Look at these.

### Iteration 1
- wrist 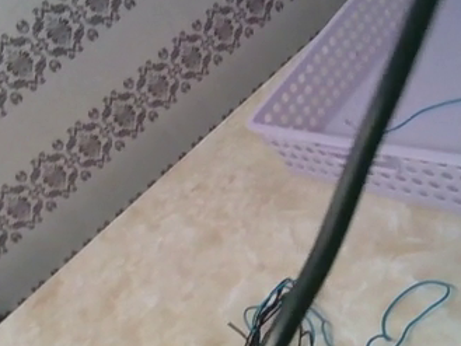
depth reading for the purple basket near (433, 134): 20.3 inches
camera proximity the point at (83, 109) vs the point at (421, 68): the point at (421, 68)
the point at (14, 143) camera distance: 25.9 inches

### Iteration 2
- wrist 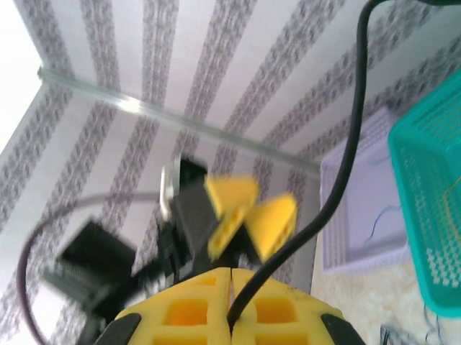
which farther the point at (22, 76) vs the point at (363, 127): the point at (22, 76)
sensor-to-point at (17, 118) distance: 31.2 inches
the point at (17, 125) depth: 31.1 inches

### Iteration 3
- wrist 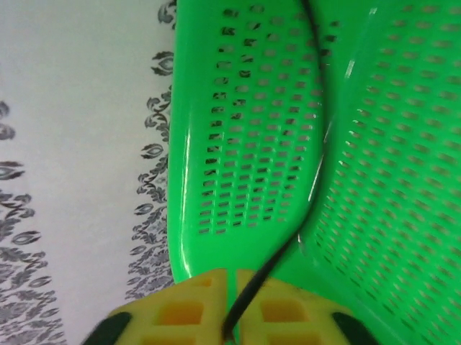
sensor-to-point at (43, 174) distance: 6.0 inches
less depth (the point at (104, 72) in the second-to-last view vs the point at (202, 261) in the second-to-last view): the point at (202, 261) in the second-to-last view
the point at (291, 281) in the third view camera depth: 7.7 inches
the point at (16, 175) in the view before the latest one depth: 29.8 inches
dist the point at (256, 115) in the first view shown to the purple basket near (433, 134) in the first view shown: 6.4 inches
